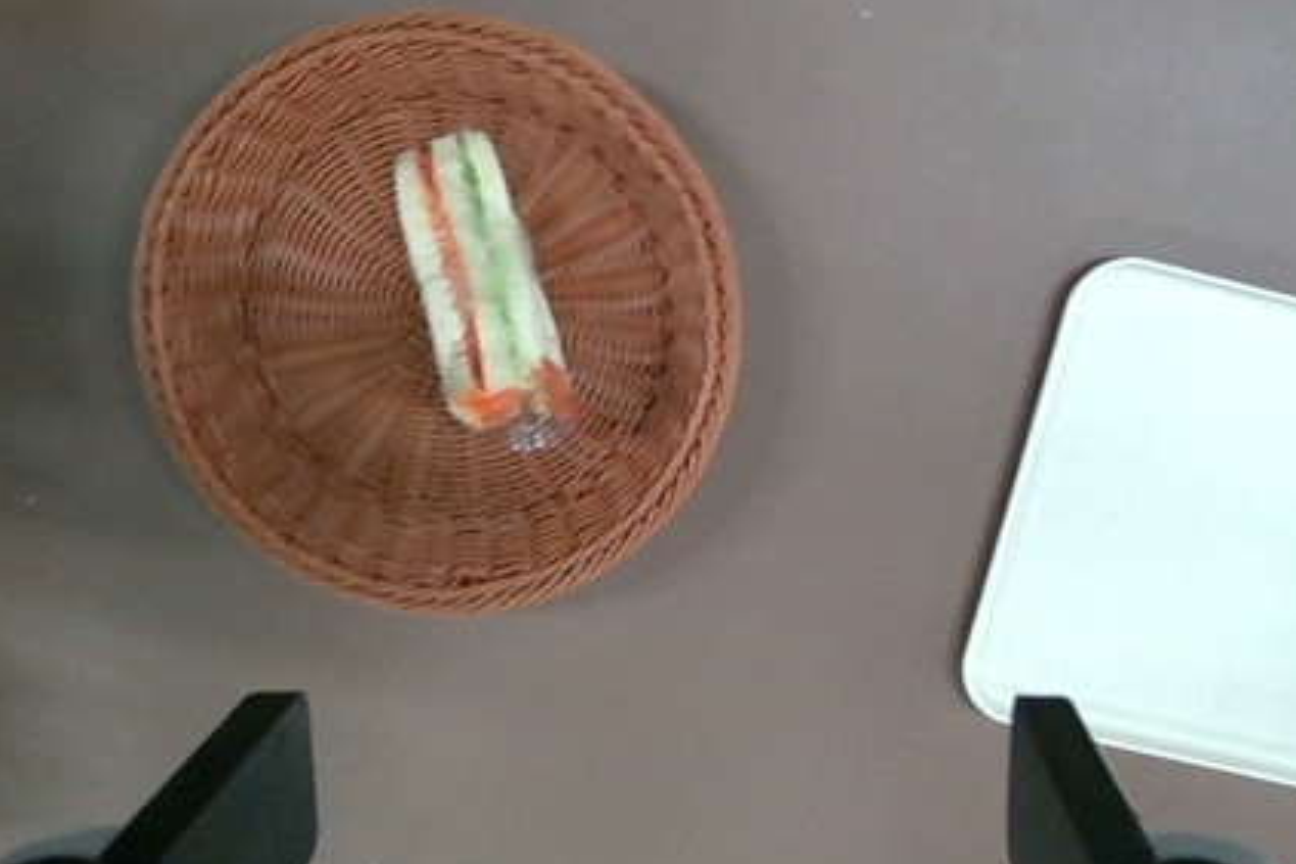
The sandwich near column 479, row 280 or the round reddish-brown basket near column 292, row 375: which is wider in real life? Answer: The round reddish-brown basket.
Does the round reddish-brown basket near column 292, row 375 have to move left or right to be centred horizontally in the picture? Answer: Right.
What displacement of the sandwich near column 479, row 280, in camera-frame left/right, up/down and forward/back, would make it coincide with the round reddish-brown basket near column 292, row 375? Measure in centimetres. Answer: Left 11.8 centimetres / down 4.6 centimetres / forward 8.6 centimetres.
